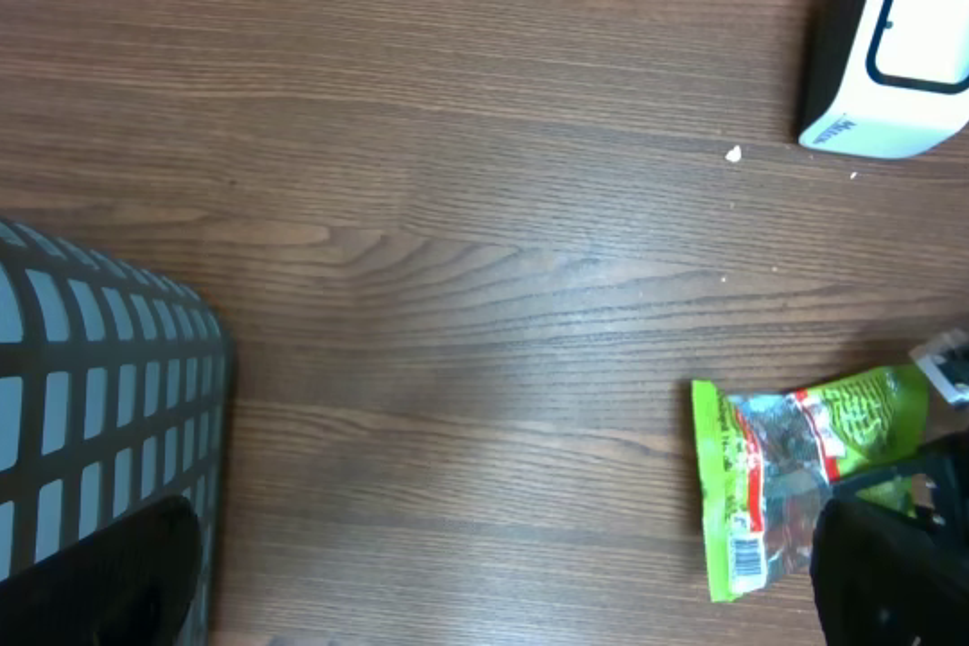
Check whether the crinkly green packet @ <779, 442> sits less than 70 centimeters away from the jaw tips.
yes

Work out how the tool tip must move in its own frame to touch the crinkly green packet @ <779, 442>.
right: 19.0 centimeters; down: 17.3 centimeters; forward: 24.9 centimeters

